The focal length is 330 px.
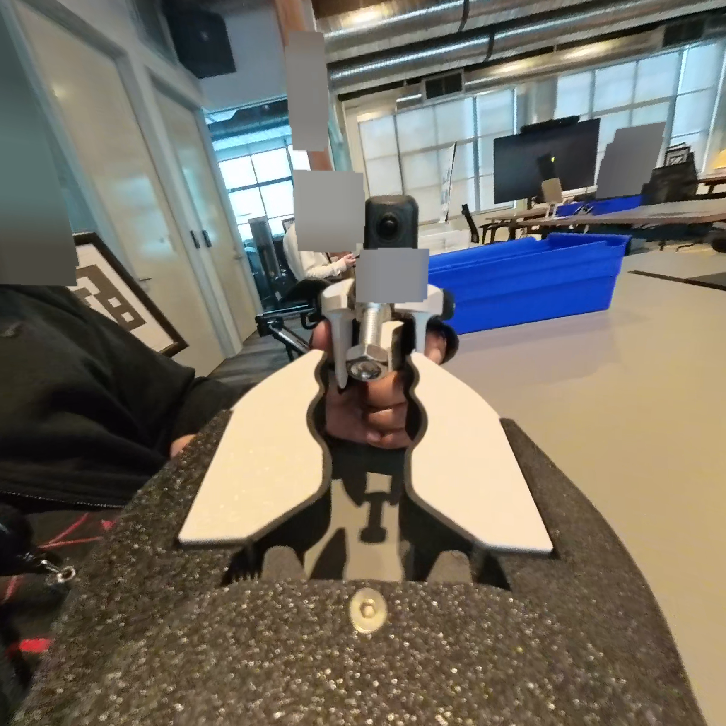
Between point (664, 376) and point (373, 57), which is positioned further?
point (373, 57)

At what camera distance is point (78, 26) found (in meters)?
2.200

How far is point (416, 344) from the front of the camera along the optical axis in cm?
18.1

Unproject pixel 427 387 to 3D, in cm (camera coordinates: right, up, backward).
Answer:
(2.0, -0.8, -10.2)

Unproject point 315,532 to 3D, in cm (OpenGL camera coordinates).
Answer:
(-1.1, -3.8, -7.3)

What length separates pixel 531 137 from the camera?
4894 millimetres

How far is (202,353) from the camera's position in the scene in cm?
297.4

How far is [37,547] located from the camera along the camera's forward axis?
16.0 centimetres

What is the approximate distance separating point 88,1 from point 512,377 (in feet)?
11.696

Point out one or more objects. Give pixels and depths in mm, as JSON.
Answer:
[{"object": "nut", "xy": [366, 353], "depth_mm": 131}, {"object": "threaded shank", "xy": [370, 322], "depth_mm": 146}, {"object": "dark jacket", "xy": [54, 387], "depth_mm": 213}, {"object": "grey table", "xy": [613, 387], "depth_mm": 312}]

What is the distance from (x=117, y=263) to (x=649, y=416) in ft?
3.213

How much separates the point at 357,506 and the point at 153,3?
4.694 metres

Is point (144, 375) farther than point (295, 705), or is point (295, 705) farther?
point (144, 375)

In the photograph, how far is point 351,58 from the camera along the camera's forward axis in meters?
4.394

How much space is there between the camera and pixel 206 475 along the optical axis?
0.072 m

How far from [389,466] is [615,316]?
42.8 cm

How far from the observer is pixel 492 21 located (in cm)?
395.3

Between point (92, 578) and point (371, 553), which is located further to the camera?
point (371, 553)
